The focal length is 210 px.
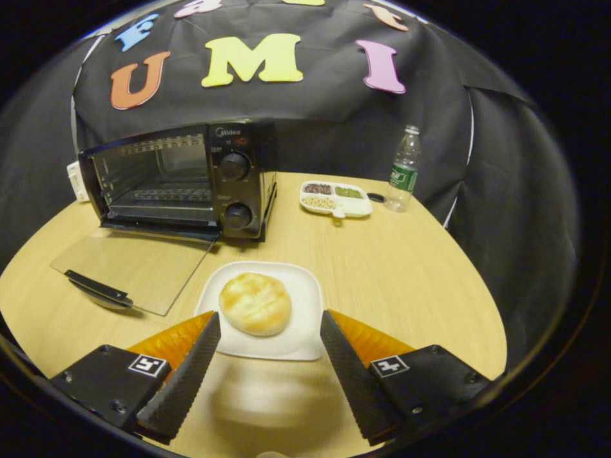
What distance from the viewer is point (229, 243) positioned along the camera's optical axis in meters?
0.328

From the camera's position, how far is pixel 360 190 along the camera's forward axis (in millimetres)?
510

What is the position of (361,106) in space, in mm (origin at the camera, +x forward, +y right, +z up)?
(566, 216, 468)

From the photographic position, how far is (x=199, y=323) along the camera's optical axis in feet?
0.368

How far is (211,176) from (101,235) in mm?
348

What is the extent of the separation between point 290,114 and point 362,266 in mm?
572

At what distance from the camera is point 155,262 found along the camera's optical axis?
26.3 centimetres

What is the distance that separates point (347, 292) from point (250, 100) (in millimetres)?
677

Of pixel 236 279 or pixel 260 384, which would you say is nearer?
pixel 260 384

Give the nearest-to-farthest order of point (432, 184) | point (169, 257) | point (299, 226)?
1. point (169, 257)
2. point (299, 226)
3. point (432, 184)

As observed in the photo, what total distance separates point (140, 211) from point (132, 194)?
0.253 ft

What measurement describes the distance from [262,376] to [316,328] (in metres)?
0.087

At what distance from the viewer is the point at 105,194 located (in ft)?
0.795

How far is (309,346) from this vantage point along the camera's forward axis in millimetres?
188

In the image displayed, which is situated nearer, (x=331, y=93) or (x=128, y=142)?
(x=128, y=142)

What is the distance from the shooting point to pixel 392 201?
0.464m

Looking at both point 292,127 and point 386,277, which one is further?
point 292,127

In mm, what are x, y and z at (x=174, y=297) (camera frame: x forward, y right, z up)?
(218, -169, -105)

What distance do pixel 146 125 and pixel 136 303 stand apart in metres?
0.722

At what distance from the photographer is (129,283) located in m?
0.215

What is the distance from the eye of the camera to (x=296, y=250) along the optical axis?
326 millimetres

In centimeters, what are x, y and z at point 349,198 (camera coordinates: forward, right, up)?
(46.3, 10.3, 7.8)

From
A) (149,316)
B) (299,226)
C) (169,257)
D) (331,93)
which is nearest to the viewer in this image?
(149,316)
